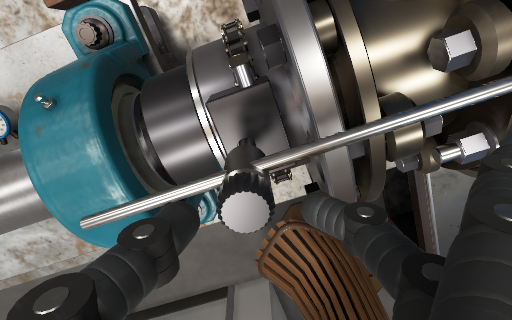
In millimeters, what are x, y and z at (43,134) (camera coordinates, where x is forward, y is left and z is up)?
(217, 159, 19)

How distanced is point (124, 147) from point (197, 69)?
0.304ft

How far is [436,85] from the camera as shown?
21.4 centimetres

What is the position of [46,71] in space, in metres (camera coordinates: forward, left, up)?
(0.366, 0.265, 0.112)

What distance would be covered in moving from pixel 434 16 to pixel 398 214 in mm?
985

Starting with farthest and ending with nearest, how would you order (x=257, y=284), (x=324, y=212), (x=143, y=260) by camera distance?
(x=257, y=284), (x=324, y=212), (x=143, y=260)

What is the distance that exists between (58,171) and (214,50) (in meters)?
0.153

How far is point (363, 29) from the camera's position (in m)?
0.208

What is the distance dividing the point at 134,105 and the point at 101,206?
0.096m

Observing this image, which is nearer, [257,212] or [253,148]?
[257,212]

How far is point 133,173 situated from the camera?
0.239 meters

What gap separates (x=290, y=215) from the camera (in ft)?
4.378

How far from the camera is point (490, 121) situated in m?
0.206

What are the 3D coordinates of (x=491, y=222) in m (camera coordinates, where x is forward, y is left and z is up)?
(0.064, -0.052, -0.014)

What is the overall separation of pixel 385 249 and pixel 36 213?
1.100 feet

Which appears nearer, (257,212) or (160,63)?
(257,212)

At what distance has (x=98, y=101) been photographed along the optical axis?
0.223 meters

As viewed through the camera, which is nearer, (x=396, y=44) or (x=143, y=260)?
(x=143, y=260)

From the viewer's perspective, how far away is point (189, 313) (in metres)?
1.604

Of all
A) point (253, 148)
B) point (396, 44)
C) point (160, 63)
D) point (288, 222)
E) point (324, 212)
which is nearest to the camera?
point (324, 212)

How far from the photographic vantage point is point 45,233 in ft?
1.511

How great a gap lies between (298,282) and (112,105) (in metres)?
1.110

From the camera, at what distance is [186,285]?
1668 millimetres
